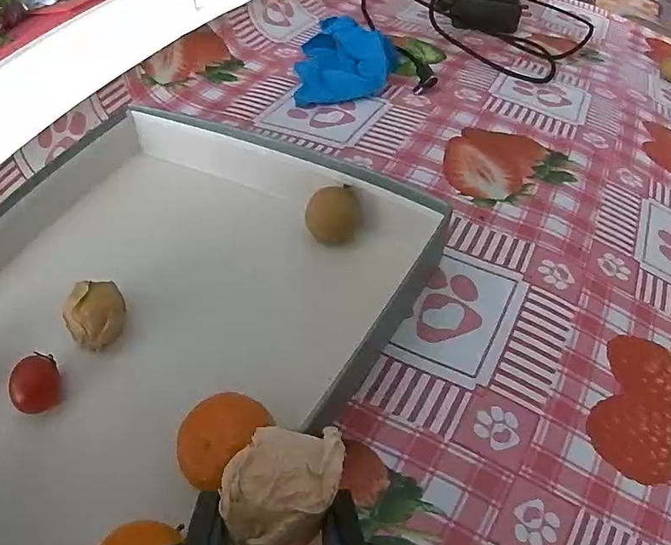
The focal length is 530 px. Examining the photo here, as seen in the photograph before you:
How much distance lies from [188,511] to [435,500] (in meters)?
0.09

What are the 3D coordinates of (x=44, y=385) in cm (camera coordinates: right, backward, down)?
(-11.8, -18.7, 4.3)

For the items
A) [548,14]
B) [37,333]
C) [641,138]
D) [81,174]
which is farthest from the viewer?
[548,14]

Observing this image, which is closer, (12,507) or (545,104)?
(12,507)

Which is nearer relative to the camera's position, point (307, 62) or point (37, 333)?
point (37, 333)

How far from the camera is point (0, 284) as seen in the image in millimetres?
246

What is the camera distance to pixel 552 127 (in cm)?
34.5

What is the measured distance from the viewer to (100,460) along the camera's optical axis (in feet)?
0.59

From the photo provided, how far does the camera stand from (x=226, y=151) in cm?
28.3

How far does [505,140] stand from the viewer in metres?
0.33

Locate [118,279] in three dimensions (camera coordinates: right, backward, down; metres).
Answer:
(-0.107, -0.245, 0.001)

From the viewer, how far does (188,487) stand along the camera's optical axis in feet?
0.57

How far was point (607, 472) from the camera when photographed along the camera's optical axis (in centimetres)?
18.0

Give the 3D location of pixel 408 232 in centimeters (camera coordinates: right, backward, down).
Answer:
(3.5, -24.7, -1.9)

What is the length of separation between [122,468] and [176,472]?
0.02 meters

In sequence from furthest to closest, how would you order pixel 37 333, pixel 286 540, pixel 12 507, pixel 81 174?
pixel 81 174 > pixel 37 333 > pixel 12 507 > pixel 286 540

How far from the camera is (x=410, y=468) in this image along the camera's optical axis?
18.3 centimetres

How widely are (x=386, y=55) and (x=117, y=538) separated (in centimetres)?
34.9

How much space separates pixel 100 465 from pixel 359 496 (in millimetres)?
101

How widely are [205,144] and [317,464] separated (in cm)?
22.9

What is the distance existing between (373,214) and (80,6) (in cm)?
167.7

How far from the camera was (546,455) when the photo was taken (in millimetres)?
186

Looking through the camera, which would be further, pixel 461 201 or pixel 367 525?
pixel 461 201
